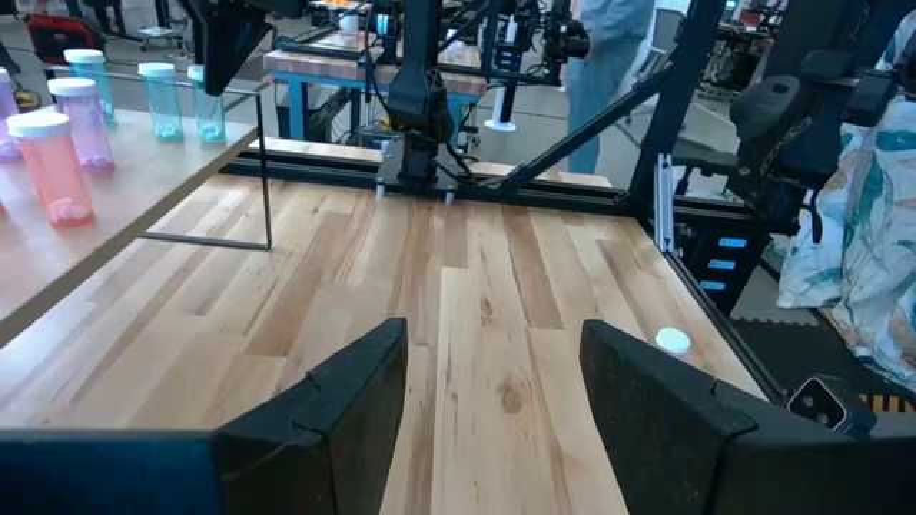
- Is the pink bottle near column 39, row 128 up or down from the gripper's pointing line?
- up
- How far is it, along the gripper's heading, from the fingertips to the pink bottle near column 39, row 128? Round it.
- approximately 0.17 meters
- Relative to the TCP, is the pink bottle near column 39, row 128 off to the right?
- no
